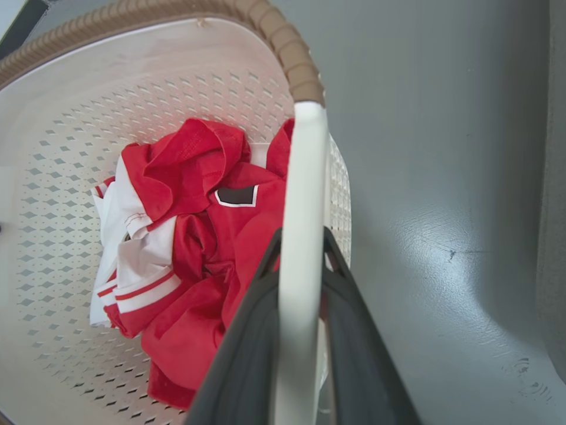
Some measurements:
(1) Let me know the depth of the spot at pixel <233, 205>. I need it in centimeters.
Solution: Its depth is about 21.7 centimeters.
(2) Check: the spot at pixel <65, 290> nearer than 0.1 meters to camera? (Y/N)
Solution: N
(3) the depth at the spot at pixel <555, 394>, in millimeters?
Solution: 287 millimeters, roughly.
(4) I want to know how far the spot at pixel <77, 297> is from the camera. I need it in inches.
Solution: I'd estimate 10.2 inches.
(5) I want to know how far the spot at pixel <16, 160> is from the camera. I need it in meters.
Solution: I'd say 0.229 meters.
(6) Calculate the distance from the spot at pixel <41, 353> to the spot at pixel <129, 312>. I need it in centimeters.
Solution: 10.8 centimeters
